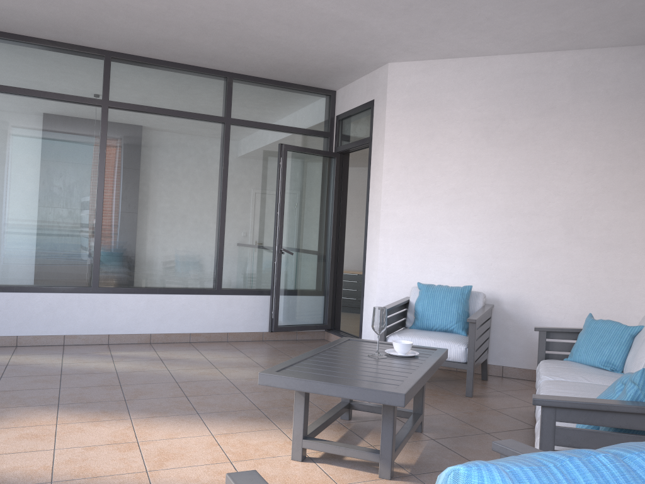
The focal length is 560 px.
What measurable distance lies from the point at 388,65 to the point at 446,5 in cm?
136

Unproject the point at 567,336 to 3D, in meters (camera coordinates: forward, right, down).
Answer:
(3.88, 1.70, 0.66)

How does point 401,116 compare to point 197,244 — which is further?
point 197,244

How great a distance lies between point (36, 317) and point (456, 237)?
4.01m

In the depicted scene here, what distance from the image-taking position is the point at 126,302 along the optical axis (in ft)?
18.3

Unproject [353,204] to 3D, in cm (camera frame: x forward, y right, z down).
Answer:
(1063, 58, -71)

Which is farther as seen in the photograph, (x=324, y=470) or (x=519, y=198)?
(x=519, y=198)

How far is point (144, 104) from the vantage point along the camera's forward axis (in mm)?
5685

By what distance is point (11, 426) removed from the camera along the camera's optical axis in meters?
3.09

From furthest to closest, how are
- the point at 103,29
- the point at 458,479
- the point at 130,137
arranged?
the point at 130,137 > the point at 103,29 > the point at 458,479

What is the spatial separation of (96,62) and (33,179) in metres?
1.30

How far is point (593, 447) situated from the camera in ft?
6.29

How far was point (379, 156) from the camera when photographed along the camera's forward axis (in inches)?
217

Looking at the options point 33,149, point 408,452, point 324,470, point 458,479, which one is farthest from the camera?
point 33,149

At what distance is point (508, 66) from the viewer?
5.04 meters

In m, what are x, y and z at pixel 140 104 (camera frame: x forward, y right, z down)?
(5.67, -1.84, -1.39)

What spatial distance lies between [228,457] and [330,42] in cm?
363

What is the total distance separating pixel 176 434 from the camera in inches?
122

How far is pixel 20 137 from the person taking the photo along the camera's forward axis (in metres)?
5.24

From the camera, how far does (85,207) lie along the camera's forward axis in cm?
548

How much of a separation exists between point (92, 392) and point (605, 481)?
3684 millimetres

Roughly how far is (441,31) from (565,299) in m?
2.50

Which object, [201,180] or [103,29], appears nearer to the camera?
[103,29]
